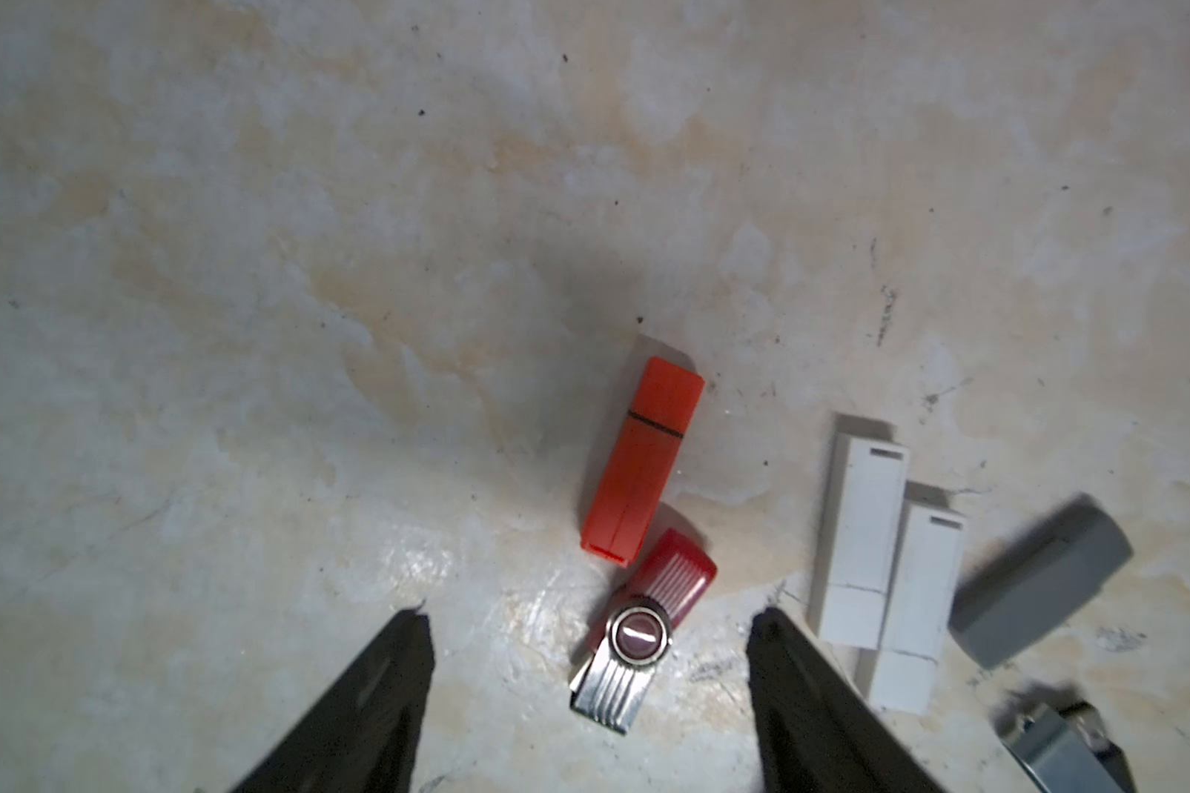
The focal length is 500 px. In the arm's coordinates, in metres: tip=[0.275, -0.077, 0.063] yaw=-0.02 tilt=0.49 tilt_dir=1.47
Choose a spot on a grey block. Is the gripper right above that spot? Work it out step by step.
Grey block: at (1042, 581)
Going straight down, the gripper lands at: (593, 545)
Error right in the picture ≈ 0.128 m
Error up in the picture ≈ -0.011 m
Picture right, in the arm's axes = (cos(yaw), sin(yaw)) = (cos(-0.02), sin(-0.02)) = (1.000, -0.020)
Picture up, in the arm's axes = (-sin(yaw), cos(yaw)) = (0.020, 1.000)
Move = error right × picture right + error up × picture up = 0.128 × (1.000, -0.020) + (-0.011) × (0.020, 1.000) = (0.128, -0.014) m
Target = tip + move = (0.275, -0.077) + (0.128, -0.014) = (0.403, -0.091) m
Length of the move = √(0.128² + (-0.014)²) = 0.129 m
Lined up (within 0.02 m)? 0.129 ≥ 0.02, so no
